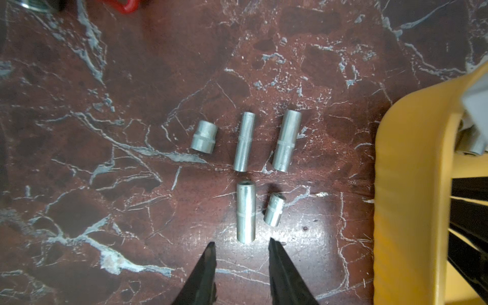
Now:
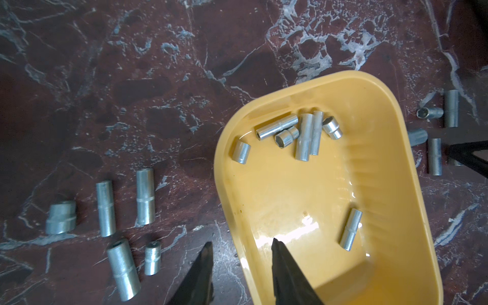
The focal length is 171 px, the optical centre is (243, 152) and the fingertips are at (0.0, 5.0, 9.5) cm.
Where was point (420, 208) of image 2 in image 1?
out of view
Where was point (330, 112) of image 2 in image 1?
out of view
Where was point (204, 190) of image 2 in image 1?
[340, 156]
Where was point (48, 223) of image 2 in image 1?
[196, 137]
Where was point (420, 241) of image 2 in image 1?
out of view
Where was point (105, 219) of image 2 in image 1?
[242, 152]
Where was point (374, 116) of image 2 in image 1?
out of view
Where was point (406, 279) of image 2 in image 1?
out of view
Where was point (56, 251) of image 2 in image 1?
[185, 171]
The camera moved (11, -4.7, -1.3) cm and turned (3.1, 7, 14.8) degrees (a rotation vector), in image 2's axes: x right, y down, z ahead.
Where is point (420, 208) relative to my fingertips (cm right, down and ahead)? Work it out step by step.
In image 1: out of view, so can't triangulate
Estimated depth ≈ 15.2 cm
Right of the camera ≈ 15.8 cm
Down from the camera ≈ 4.7 cm
From the fingertips = (right, down, depth) − fingertips = (15.8, 4.7, 15.2) − (0.0, 5.0, 9.5) = (15.8, -0.3, 5.7) cm
Is that point where the fingertips would close? no
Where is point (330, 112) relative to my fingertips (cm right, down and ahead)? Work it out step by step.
In image 1: out of view, so can't triangulate
Estimated depth ≈ 19.9 cm
Right of the camera ≈ 10.1 cm
Down from the camera ≈ -4.3 cm
From the fingertips = (right, down, depth) − fingertips = (10.1, -4.3, 19.9) − (0.0, 5.0, 9.5) = (10.1, -9.3, 10.4) cm
Is that point where the fingertips would close? no
